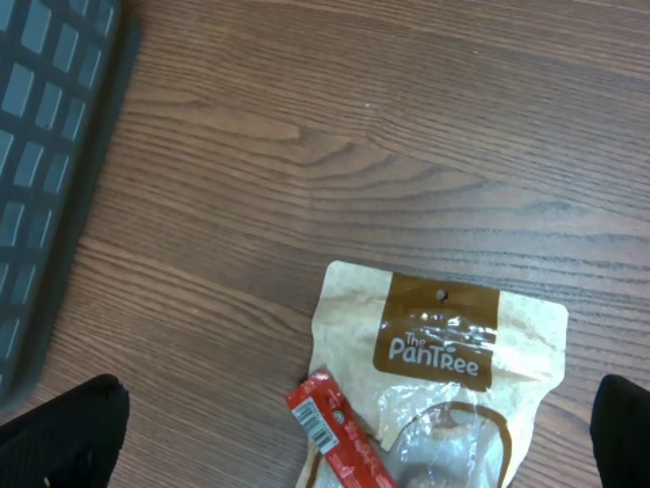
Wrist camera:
Operator: what is distance of the point at x=279, y=441 to the camera
[centimeters] Tell me briefly.
Robot: 29.8 centimetres, roughly.
Operator: How far back from the lens is the point at x=54, y=69? [centimeters] Tell me briefly.
Robot: Depth: 26.7 centimetres.
Operator: distance camera the point at x=390, y=178
[centimeters] Tell me briefly.
Robot: Somewhere near 29.9 centimetres.
Operator: delta depth the point at x=340, y=316 vs the point at x=585, y=426? [centimeters] Tell me briefly.
Robot: 20.9 centimetres behind.
Operator: Give the depth of the point at x=283, y=309 relative to the camera. [centimeters] Tell me briefly.
Robot: It's 30.6 centimetres away.
